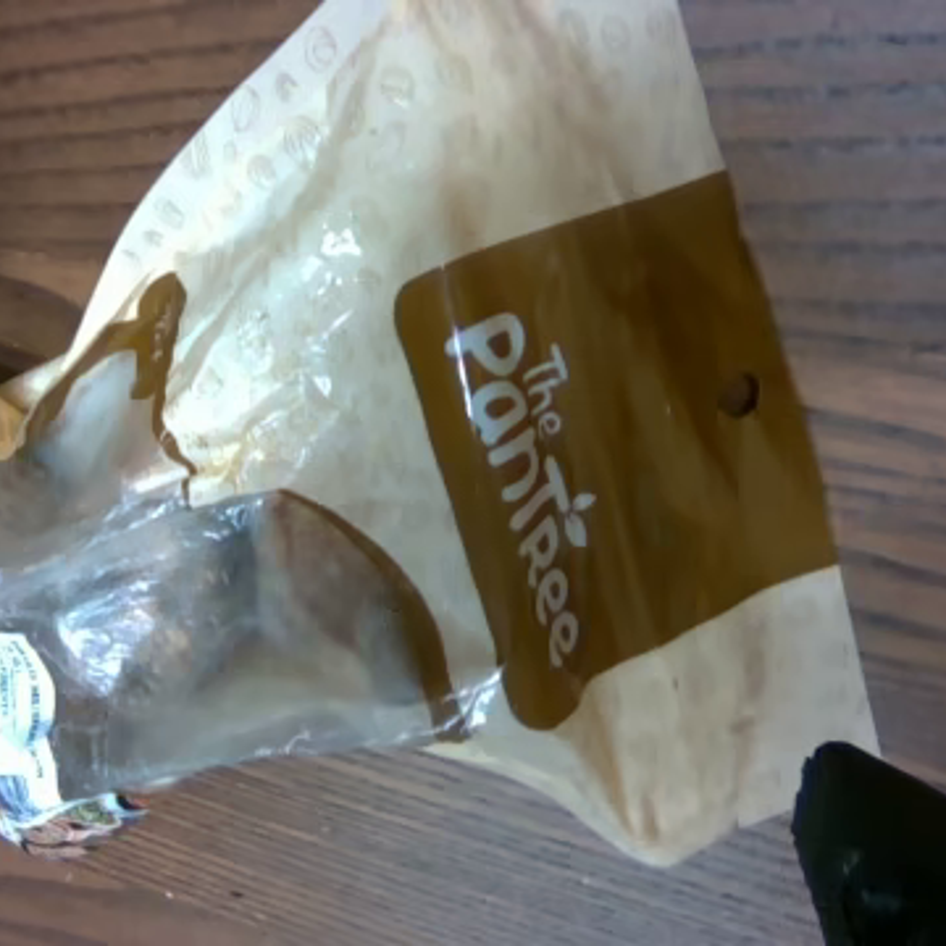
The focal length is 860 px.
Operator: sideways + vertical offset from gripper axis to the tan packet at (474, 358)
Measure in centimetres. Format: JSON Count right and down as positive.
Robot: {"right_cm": 1.1, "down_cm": -3.6}
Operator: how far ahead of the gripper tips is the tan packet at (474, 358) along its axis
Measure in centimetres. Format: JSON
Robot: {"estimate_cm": 4.3}
